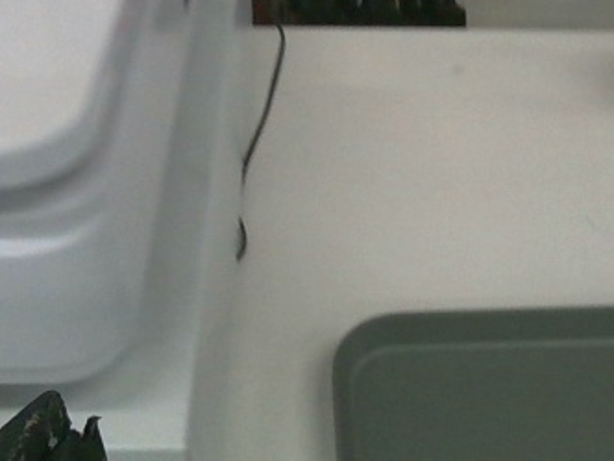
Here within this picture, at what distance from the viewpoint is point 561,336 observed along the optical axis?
0.369m

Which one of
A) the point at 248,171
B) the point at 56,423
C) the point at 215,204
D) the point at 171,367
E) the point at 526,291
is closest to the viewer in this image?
the point at 56,423

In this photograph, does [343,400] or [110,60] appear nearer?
[110,60]

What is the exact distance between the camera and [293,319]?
1.259 ft

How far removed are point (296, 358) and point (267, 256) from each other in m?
0.074

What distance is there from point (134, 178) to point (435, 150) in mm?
321

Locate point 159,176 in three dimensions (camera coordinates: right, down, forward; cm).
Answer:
(-4.8, -1.8, 24.4)

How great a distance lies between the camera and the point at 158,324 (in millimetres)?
238

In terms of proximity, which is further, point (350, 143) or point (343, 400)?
point (350, 143)

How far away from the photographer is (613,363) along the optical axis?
361mm

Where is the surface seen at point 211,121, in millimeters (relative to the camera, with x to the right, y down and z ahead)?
(-41, -46, 319)

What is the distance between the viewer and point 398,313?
359 mm

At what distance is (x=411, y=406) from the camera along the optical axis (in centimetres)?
34.1

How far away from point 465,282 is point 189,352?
0.215m

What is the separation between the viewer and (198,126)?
0.315 metres

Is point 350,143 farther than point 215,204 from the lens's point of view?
Yes

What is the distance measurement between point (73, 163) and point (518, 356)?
0.259m

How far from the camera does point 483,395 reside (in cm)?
34.6

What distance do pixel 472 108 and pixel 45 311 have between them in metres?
0.412

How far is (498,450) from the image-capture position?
0.325 m

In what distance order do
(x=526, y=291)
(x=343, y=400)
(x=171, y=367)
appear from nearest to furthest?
(x=171, y=367) → (x=343, y=400) → (x=526, y=291)

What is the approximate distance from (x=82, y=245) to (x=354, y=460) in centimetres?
18.3

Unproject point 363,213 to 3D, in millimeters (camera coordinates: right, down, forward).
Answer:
(33, -10, 448)
